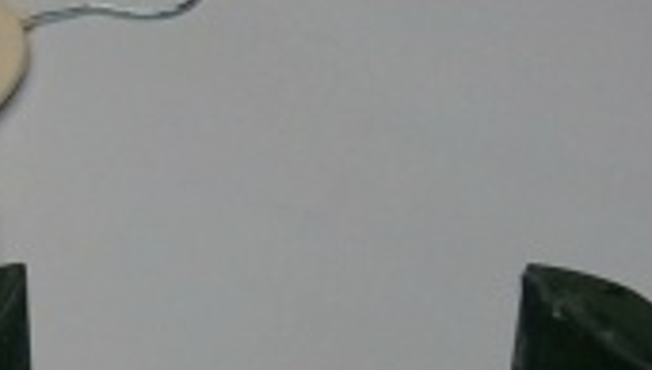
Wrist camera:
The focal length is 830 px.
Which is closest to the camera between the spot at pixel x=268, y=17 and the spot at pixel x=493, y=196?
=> The spot at pixel x=493, y=196
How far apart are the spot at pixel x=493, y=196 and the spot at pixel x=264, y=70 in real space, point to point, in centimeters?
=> Roughly 10.0 centimetres
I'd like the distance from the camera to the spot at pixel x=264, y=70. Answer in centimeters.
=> Roughly 32.5 centimetres
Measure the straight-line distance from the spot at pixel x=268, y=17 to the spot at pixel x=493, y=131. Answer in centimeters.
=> Roughly 10.8 centimetres
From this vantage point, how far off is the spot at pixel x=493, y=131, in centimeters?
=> Roughly 31.3 centimetres
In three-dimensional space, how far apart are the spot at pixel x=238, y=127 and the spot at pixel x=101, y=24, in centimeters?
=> Roughly 8.7 centimetres
